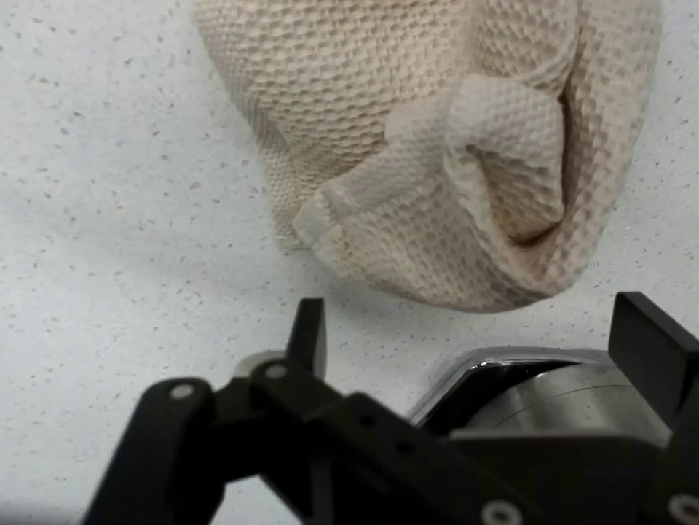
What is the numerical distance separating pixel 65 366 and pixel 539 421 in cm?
27.6

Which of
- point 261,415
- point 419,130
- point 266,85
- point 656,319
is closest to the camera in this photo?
point 261,415

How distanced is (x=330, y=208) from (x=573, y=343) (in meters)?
0.217

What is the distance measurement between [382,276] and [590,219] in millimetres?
86

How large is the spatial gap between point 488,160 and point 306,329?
0.236ft

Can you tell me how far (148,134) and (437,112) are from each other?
0.136 metres

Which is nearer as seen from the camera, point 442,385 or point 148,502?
point 148,502

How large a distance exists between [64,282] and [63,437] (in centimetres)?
12.8

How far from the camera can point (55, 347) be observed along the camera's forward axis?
30.0cm

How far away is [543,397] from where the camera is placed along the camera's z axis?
320mm

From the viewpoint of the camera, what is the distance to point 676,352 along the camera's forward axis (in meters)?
0.122

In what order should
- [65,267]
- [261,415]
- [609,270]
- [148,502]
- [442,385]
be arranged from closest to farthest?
[148,502] < [261,415] < [65,267] < [609,270] < [442,385]

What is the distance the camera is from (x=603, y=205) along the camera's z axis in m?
0.152

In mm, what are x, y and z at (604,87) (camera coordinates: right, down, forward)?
(74, -51, 151)

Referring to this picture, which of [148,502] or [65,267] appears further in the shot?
[65,267]

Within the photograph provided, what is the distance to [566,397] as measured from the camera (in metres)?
0.315

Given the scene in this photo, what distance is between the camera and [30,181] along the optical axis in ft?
0.791

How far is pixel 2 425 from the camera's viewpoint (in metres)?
0.332

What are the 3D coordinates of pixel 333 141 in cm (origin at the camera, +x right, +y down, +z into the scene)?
(-0.6, -4.8, 21.0)

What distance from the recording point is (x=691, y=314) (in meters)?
0.342

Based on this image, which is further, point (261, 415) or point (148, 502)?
point (261, 415)

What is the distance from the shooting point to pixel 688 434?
0.083m

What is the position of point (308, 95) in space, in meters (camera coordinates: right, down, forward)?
(-0.015, -0.062, 0.198)
